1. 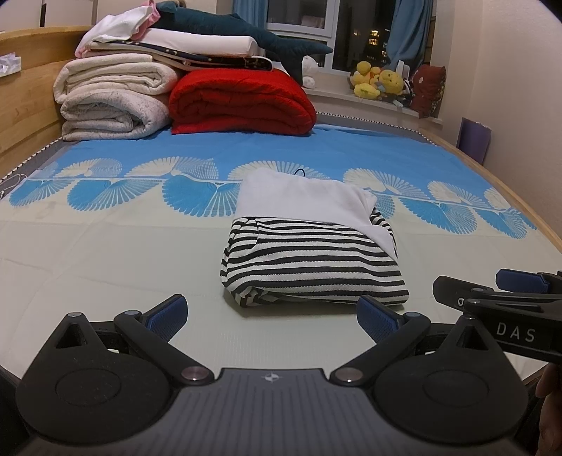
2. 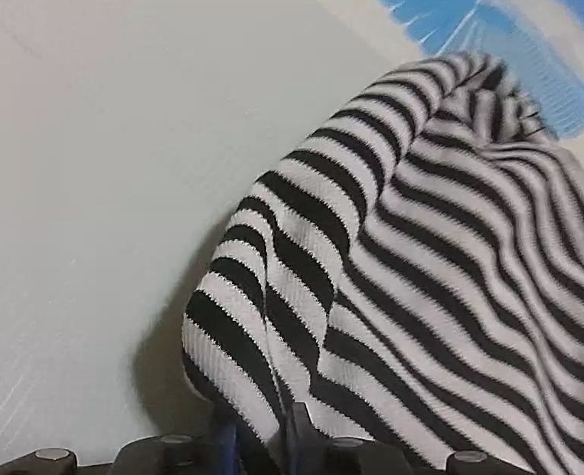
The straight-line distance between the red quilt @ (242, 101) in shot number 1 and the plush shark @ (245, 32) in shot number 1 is 39.4 cm.
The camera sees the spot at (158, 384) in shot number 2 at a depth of 18.1 cm.
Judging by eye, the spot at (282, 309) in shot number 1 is 33.4 cm from the camera.
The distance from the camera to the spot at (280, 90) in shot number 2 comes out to 25.7 cm.
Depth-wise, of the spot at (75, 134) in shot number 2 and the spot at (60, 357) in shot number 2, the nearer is the spot at (60, 357) in shot number 2.
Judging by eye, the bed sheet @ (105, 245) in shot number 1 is 40.5 cm from the camera.
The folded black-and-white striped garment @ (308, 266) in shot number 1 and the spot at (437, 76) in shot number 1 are 167.6 cm apart.
